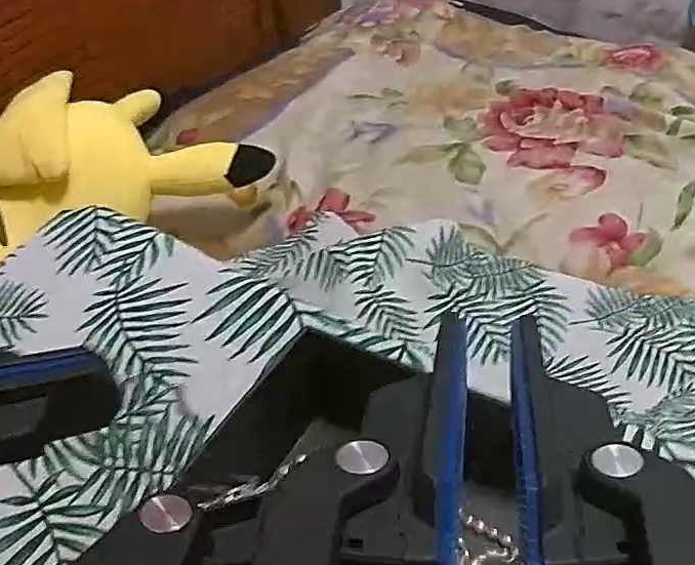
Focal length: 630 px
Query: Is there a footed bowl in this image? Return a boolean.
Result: False
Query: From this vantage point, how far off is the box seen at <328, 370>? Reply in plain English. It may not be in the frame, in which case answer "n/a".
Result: 28.8cm, roughly.
